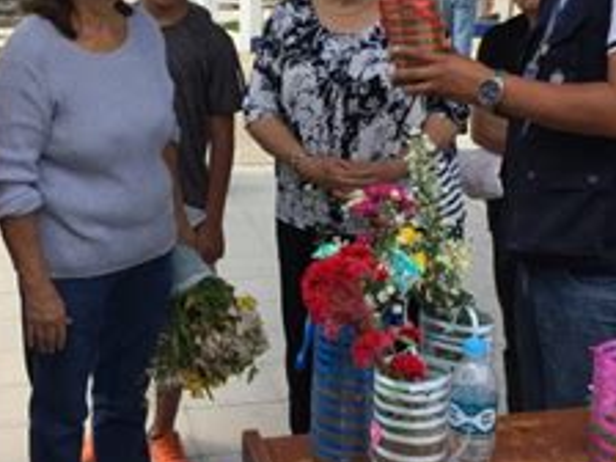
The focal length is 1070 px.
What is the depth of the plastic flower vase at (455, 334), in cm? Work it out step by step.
Edges: (422, 339), (492, 338)
Physical span ≈ 11.2 cm
Apparent span = √((492 - 422)² + (339 - 338)²) = 70 px
Depth = focal length × physical span / apparent span = 1070 × 11.2 / 70 = 171.2 cm
